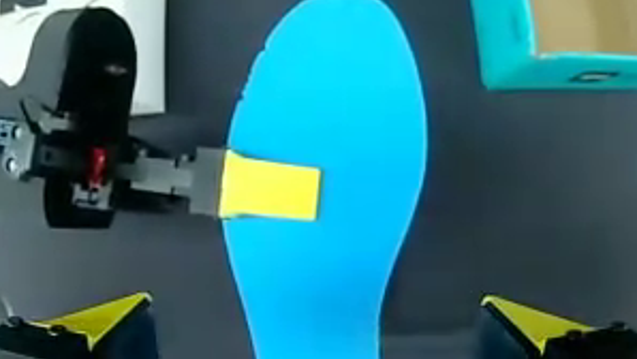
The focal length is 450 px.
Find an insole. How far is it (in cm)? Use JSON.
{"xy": [332, 101], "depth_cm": 19.7}
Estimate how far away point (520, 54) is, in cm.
41.8
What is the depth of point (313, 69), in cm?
20.0
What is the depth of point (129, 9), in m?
0.44
